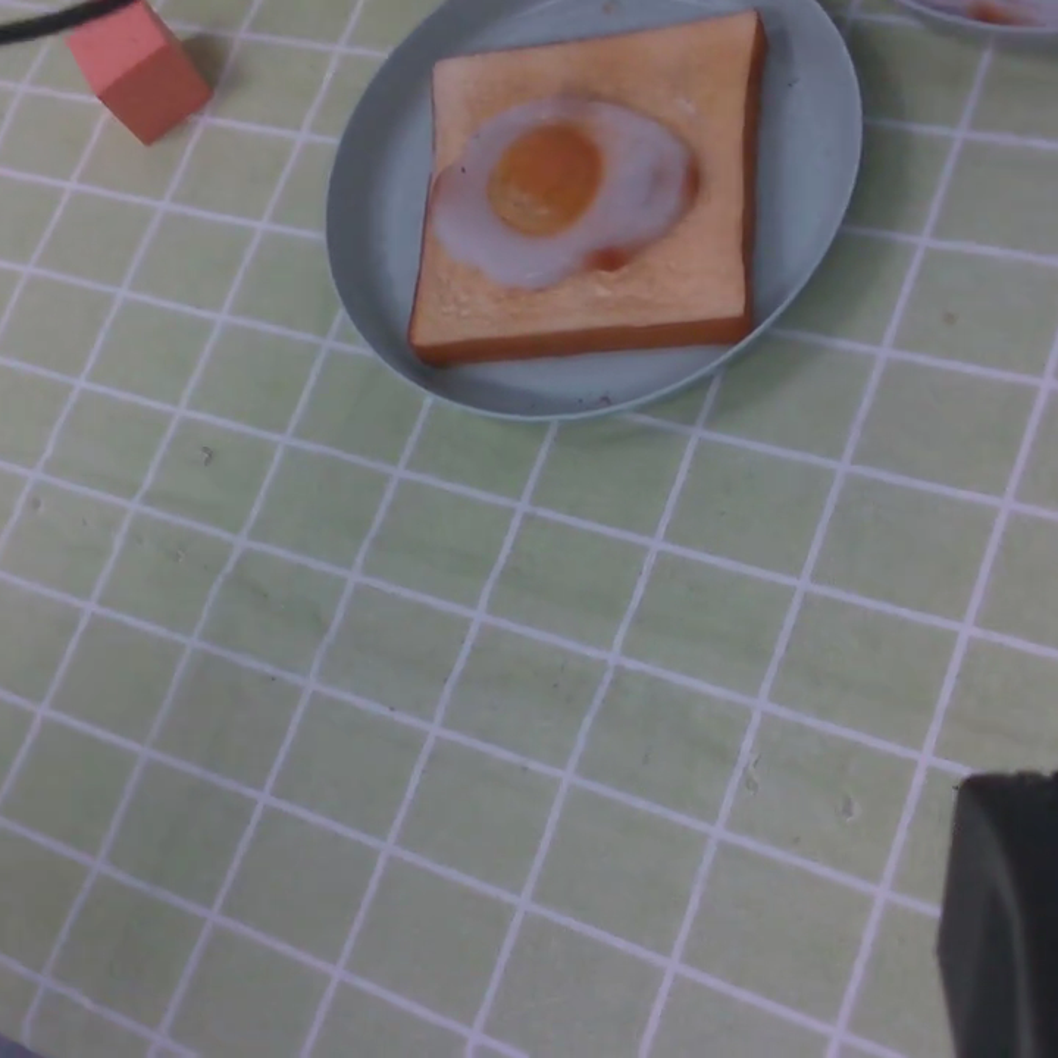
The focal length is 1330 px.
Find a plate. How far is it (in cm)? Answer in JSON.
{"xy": [570, 387], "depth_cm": 44.3}
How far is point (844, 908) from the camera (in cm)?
37.0
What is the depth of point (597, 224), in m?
0.436
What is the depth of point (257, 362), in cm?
49.1
